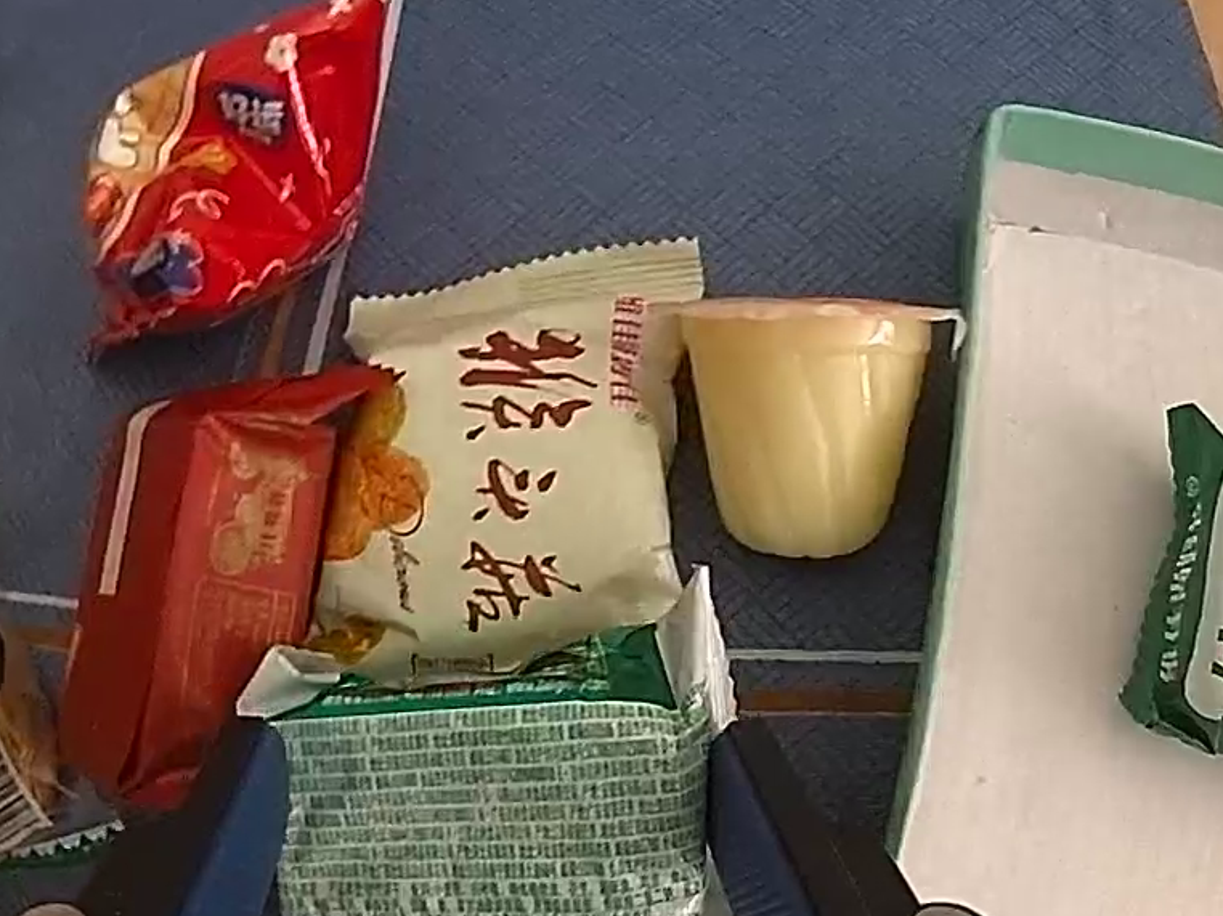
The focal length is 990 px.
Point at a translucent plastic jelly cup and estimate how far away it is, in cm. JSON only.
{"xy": [808, 425], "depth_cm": 13.3}
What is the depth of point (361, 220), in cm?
19.5
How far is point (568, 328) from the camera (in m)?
0.157
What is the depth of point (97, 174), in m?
0.159
